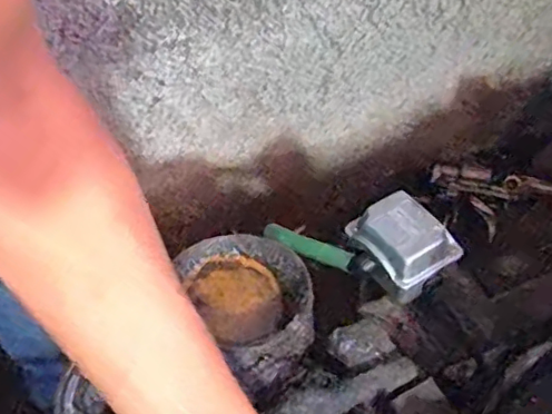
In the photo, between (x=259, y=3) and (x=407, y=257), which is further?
(x=259, y=3)

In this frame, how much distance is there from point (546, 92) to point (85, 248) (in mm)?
1264

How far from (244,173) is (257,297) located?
74.6 centimetres

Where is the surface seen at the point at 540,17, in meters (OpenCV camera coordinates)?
(0.506, -0.363, 1.219)

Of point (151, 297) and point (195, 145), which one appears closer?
point (151, 297)

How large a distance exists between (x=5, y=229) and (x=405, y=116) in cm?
111.4

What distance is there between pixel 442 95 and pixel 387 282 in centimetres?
83.7

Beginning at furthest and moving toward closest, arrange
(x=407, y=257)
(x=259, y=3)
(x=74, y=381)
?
(x=259, y=3) → (x=407, y=257) → (x=74, y=381)

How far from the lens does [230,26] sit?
3.278ft

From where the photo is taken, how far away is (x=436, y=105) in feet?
4.39

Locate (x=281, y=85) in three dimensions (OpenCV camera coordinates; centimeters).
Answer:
(0.9, -21.7, 113.4)

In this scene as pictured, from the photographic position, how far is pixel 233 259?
54.7 cm

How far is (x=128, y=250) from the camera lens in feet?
1.04

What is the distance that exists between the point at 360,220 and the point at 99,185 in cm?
32.7

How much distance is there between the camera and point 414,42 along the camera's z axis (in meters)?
1.17

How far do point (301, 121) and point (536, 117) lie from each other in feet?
1.76

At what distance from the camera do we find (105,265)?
12.33 inches

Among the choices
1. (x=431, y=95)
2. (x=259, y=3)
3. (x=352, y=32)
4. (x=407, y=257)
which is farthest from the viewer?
(x=431, y=95)

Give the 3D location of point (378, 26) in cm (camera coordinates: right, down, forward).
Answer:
(17.9, -31.4, 110.7)

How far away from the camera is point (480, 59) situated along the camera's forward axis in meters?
1.28

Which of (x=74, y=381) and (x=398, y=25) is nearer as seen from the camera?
(x=74, y=381)

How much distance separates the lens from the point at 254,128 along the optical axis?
1.19 m

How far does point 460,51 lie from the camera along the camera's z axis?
124.0 centimetres
